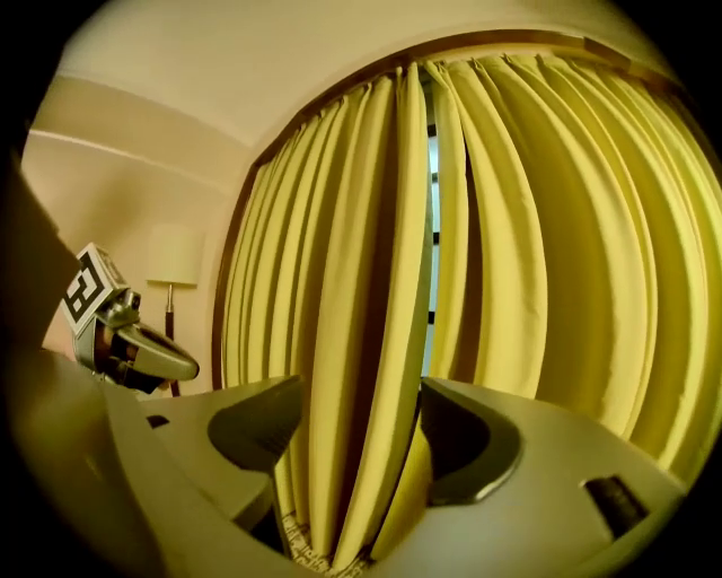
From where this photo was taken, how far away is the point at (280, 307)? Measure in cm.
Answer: 57.5cm
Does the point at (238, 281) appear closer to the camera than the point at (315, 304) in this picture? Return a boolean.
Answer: false
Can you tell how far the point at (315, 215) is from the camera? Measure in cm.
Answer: 55.4cm
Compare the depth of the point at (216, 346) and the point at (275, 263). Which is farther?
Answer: the point at (216, 346)
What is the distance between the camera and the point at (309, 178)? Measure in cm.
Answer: 62.4cm
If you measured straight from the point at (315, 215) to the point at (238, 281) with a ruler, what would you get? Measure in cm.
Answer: 67.0cm
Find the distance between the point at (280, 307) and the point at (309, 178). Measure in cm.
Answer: 53.7cm
